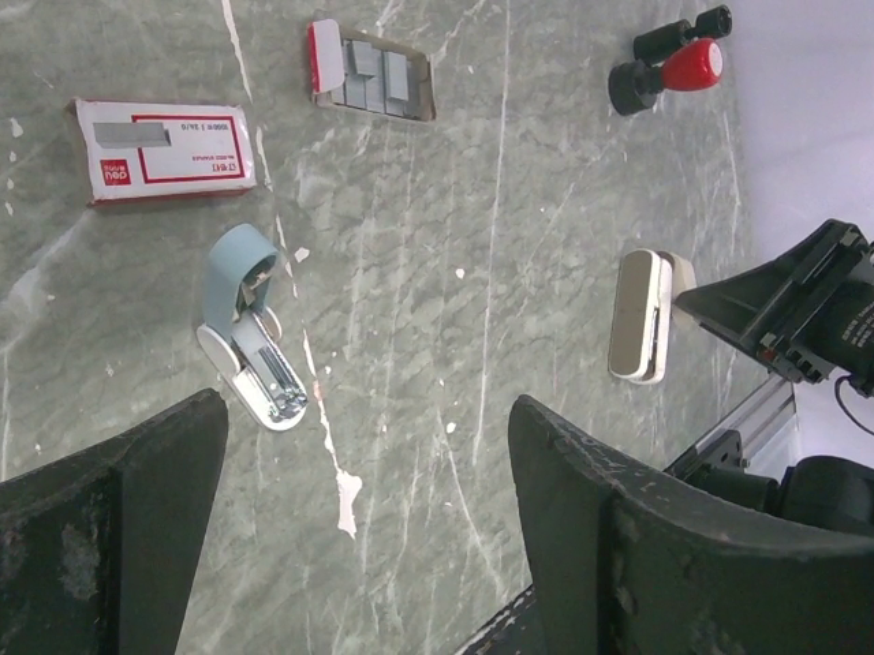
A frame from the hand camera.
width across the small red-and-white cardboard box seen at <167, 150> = 3.8 cm.
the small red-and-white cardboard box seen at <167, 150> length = 6.6 cm.
